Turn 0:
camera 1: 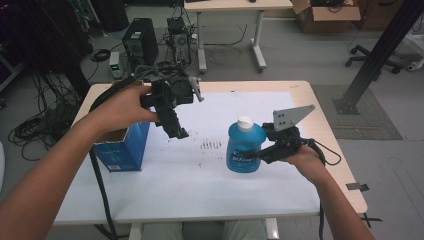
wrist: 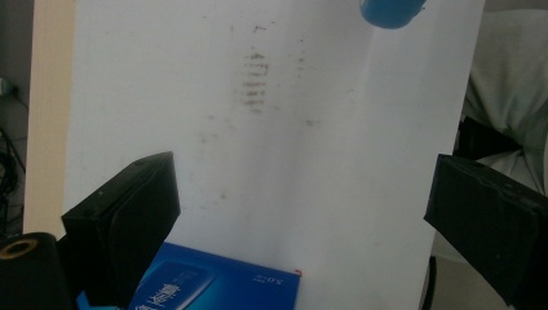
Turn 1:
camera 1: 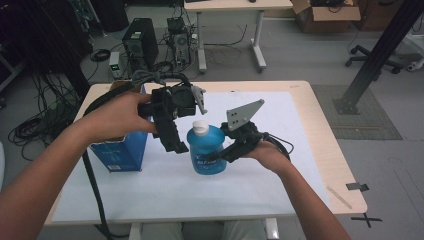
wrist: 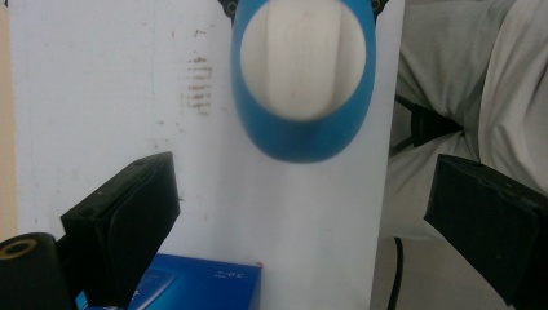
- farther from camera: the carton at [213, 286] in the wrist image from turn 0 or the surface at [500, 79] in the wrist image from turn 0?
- The surface at [500, 79] in the wrist image from turn 0.
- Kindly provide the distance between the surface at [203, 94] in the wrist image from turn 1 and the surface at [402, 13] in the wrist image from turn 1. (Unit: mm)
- Approx. 253 mm.
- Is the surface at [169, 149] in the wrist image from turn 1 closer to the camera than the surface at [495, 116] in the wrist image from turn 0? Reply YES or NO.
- YES.
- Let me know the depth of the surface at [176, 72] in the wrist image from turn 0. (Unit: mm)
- Approx. 361 mm.
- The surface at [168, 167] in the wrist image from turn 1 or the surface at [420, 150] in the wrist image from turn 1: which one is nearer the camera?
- The surface at [168, 167] in the wrist image from turn 1.
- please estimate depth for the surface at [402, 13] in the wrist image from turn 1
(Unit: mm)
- Approx. 320 mm.
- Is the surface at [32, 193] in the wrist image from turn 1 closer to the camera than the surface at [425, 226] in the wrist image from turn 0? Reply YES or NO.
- NO.
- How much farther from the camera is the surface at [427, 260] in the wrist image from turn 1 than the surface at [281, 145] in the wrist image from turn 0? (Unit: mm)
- 633 mm.
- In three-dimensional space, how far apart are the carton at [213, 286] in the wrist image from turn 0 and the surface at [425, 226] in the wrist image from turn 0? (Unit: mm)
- Approx. 248 mm.
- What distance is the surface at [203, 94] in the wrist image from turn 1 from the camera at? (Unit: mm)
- Approx. 352 mm.
